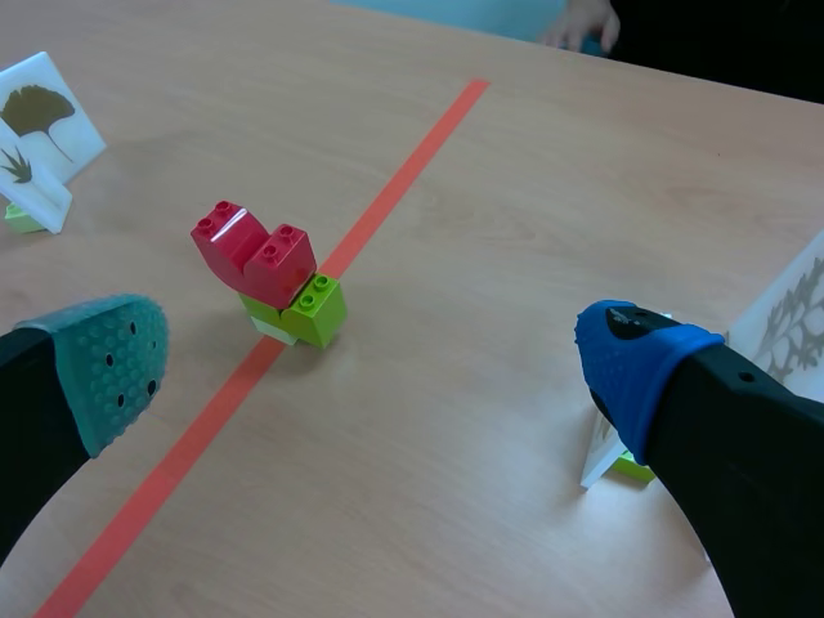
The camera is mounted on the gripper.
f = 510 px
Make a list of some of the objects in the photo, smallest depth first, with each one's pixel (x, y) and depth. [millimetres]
- white card with leaf: [782, 332], 282 mm
- red toy block: [278, 271], 288 mm
- red toy block: [229, 236], 291 mm
- green toy block: [627, 465], 298 mm
- green toy block: [317, 313], 313 mm
- green toy block: [259, 310], 339 mm
- green toy block: [285, 337], 360 mm
- green toy block: [17, 219], 425 mm
- white card with leaf: [46, 135], 443 mm

